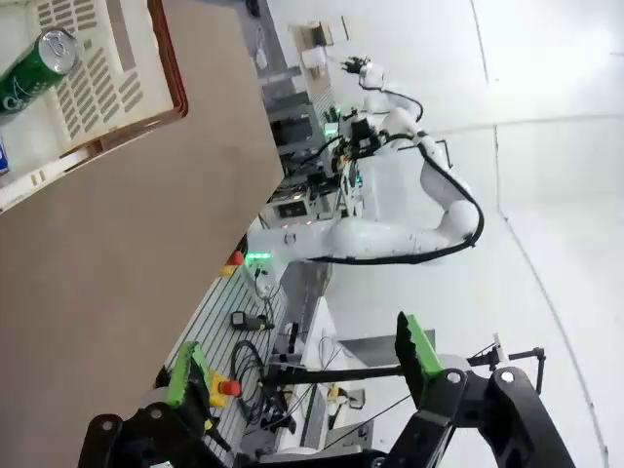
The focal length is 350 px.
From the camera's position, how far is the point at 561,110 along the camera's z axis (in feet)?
11.661

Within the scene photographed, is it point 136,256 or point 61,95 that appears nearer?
point 61,95

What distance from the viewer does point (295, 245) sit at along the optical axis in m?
1.066

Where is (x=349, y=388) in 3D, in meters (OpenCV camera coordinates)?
(0.187, 0.786, 1.769)

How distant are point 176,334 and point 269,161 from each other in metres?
0.668

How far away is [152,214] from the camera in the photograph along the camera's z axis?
536 mm

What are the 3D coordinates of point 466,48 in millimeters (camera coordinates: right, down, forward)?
(1808, -2295, 3491)

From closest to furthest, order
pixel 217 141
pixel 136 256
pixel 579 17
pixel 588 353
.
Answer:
pixel 136 256
pixel 217 141
pixel 588 353
pixel 579 17

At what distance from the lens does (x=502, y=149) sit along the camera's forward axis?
13.389ft

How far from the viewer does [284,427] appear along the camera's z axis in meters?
0.974

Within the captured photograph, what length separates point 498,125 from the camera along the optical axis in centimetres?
392.3

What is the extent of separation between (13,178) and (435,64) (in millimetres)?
4374

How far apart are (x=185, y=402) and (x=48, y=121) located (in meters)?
0.417

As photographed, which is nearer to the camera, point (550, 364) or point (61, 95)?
point (61, 95)

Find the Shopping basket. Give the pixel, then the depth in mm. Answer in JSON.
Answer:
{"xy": [108, 89], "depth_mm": 314}

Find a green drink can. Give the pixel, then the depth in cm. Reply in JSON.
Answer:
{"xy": [34, 73], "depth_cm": 21.4}

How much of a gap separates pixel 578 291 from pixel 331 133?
9.484ft

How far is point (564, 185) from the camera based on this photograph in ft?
13.381

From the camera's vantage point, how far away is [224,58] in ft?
2.735
